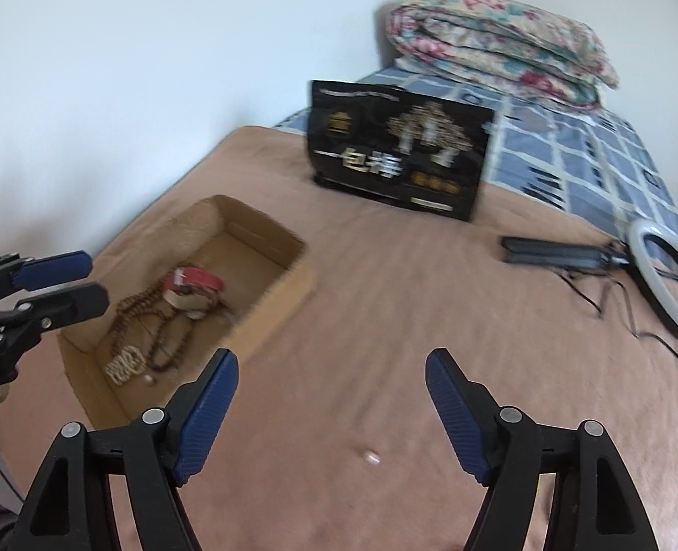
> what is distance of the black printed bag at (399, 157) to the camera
It's 35.6 centimetres away.
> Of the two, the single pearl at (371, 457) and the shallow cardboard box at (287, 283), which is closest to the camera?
Pretty sure it's the single pearl.
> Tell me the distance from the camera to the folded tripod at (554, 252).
Close to 31.5 centimetres.
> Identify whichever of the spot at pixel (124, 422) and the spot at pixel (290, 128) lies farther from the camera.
It's the spot at pixel (290, 128).
